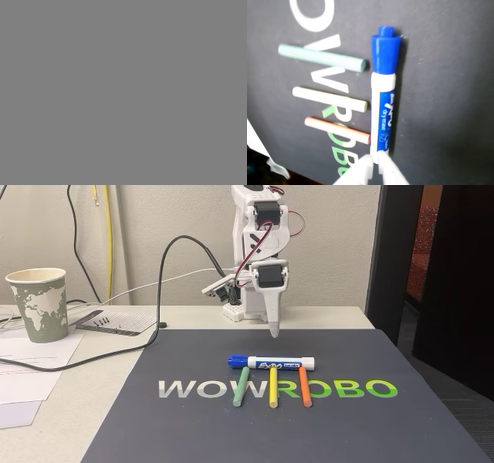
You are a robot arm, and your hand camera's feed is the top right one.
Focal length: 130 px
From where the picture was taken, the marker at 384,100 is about 9.5 cm away.
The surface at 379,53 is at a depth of 8.0 cm.
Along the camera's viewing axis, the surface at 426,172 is 13.8 cm out.
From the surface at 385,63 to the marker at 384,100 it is 2.6 cm.
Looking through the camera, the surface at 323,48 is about 11.1 cm away.
